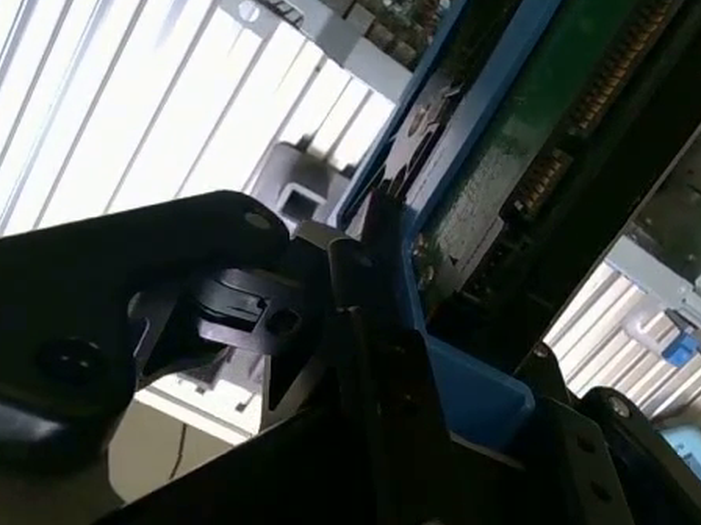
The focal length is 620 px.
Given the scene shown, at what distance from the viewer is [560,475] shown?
0.086 m

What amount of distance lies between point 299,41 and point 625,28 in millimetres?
362

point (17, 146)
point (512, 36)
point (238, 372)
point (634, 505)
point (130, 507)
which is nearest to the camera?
point (130, 507)

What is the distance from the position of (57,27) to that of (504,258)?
1.415 feet

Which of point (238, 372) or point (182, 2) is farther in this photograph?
point (238, 372)

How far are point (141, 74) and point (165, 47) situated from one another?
0.026m

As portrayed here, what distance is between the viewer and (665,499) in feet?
0.321

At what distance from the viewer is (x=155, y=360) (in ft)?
0.332

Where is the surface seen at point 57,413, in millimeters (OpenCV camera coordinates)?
(-31, 16, 67)

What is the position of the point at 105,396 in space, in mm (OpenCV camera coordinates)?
(-27, 15, 71)

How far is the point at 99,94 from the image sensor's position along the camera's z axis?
18.17 inches

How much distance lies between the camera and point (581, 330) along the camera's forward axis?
0.527 m

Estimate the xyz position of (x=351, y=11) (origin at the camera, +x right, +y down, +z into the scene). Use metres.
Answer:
(0.001, -0.155, 0.387)

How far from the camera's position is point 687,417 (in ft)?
1.855

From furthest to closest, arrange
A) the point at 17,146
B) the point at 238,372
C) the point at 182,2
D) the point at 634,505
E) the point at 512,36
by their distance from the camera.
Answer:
the point at 238,372, the point at 17,146, the point at 182,2, the point at 512,36, the point at 634,505

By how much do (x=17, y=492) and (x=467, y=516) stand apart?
48 mm

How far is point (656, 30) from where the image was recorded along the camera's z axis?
103 millimetres

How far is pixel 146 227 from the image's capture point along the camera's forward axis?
99mm

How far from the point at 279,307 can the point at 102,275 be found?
34 millimetres

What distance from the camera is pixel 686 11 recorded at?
0.333ft

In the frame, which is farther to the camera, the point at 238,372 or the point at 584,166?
the point at 238,372

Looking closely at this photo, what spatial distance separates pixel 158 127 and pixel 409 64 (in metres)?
0.190

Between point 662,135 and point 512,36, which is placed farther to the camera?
point 512,36
